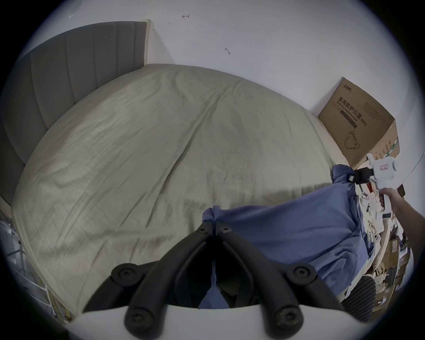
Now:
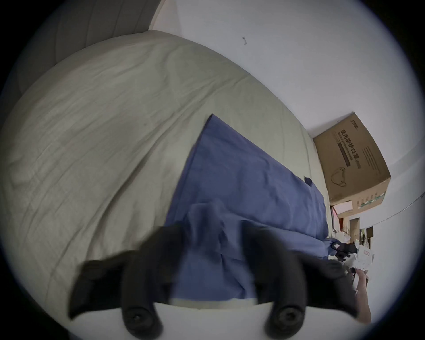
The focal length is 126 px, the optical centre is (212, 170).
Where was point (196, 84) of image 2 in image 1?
[205, 95]
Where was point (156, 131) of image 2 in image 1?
[192, 127]
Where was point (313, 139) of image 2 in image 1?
[318, 116]
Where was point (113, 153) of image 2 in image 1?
[165, 143]
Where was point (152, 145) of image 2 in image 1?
[192, 135]
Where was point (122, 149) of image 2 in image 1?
[172, 140]
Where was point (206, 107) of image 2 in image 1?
[219, 108]
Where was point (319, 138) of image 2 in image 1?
[323, 114]
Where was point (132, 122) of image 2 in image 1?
[172, 124]
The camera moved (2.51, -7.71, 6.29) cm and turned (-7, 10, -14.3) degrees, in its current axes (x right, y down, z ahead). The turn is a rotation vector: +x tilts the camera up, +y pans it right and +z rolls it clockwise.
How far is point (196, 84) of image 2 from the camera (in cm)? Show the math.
Match in image 1: (205, 95)
Lens distortion: too large to triangulate
Estimated depth ~ 27.0 cm
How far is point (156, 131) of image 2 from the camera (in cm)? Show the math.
Match in image 1: (192, 127)
Lens distortion: too large to triangulate
Estimated depth ~ 17.1 cm
